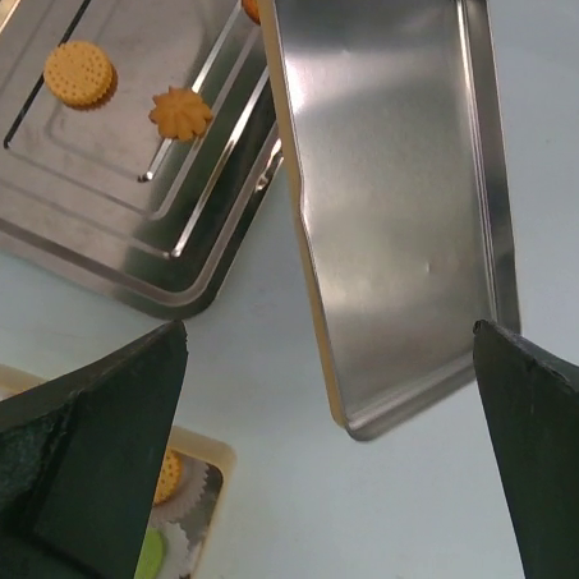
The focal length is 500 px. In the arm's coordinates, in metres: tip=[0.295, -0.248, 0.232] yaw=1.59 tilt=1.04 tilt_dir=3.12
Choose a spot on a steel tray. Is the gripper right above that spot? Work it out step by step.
Steel tray: at (132, 214)
Spot straight below the gripper: (314, 346)
Error right in the image ~ -0.135 m
Error up in the image ~ 0.098 m
Image right, in the arm's axes = (cos(yaw), sin(yaw)) = (cos(1.59), sin(1.59)) = (-0.019, 1.000)
Image up, in the arm's axes = (-sin(yaw), cos(yaw)) = (-1.000, -0.019)
Move = error right * image right + error up * image up = -0.135 * (-0.019, 1.000) + 0.098 * (-1.000, -0.019) = (-0.095, -0.137) m
New position = tip + move = (0.295, -0.248) + (-0.095, -0.137) = (0.200, -0.385) m
Distance to move = sqrt((-0.095)**2 + (-0.137)**2) = 0.167 m
Lined up (within 0.02 m)? 0.167 >= 0.02, so no
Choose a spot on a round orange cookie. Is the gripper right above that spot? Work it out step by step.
Round orange cookie: at (169, 483)
Spot straight below the gripper: (314, 346)
Error right in the image ~ -0.100 m
Error up in the image ~ -0.092 m
Image right, in the arm's axes = (cos(yaw), sin(yaw)) = (cos(1.59), sin(1.59)) = (-0.019, 1.000)
Image up, in the arm's axes = (-sin(yaw), cos(yaw)) = (-1.000, -0.019)
Move = error right * image right + error up * image up = -0.100 * (-0.019, 1.000) + (-0.092) * (-1.000, -0.019) = (0.094, -0.098) m
New position = tip + move = (0.295, -0.248) + (0.094, -0.098) = (0.389, -0.346) m
Distance to move = sqrt(0.094**2 + (-0.098)**2) = 0.136 m
Lined up (within 0.02 m)? 0.136 >= 0.02, so no
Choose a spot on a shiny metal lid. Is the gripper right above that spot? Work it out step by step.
Shiny metal lid: at (378, 49)
Spot straight below the gripper: (314, 346)
Error right in the image ~ 0.022 m
Error up in the image ~ 0.115 m
Image right, in the arm's axes = (cos(yaw), sin(yaw)) = (cos(1.59), sin(1.59)) = (-0.019, 1.000)
Image up, in the arm's axes = (-sin(yaw), cos(yaw)) = (-1.000, -0.019)
Move = error right * image right + error up * image up = 0.022 * (-0.019, 1.000) + 0.115 * (-1.000, -0.019) = (-0.115, 0.020) m
New position = tip + move = (0.295, -0.248) + (-0.115, 0.020) = (0.180, -0.228) m
Distance to move = sqrt((-0.115)**2 + 0.020**2) = 0.117 m
Lined up (within 0.02 m)? 0.117 >= 0.02, so no
